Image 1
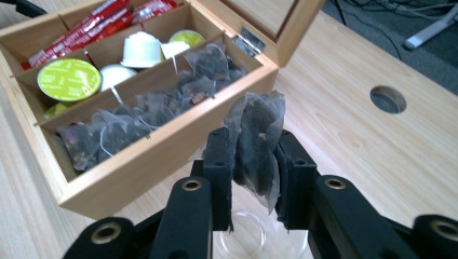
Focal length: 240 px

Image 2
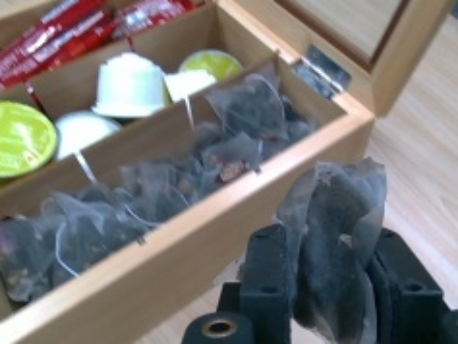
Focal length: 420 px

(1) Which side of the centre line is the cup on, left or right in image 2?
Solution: Left.
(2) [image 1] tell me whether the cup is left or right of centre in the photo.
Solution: Left.
